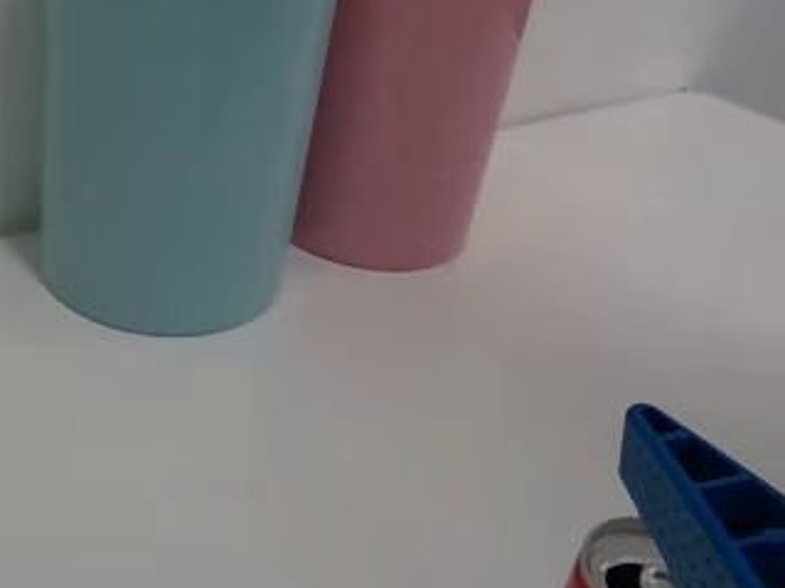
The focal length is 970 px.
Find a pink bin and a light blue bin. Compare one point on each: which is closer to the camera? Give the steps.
Pink bin: at (431, 20), depth ≈ 56.8 cm
Light blue bin: at (185, 70), depth ≈ 47.8 cm
Depths: 47.8 < 56.8
Closer to the camera: light blue bin
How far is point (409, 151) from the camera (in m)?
0.609
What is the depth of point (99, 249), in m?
0.534
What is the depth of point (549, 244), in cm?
71.3
